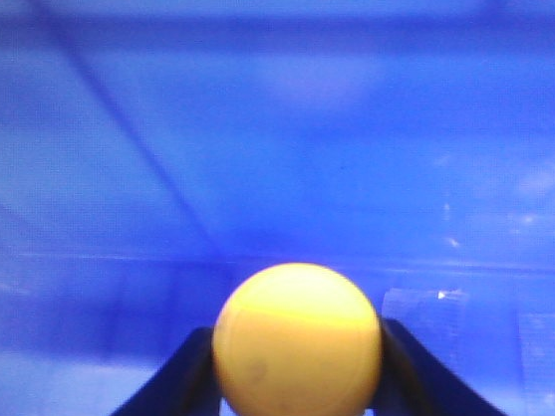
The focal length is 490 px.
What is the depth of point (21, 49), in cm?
8.3
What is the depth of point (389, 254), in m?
0.163
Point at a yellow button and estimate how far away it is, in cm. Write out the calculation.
Location: (297, 334)
Endpoints: (213, 351), (380, 351)
Apparent size = 380 - 213 = 167 px
Real size ≈ 3.3 cm
Distance from the camera = focal length · real size / apparent size = 490 · 3.3 / 167 = 9.7 cm
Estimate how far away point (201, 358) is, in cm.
9.5
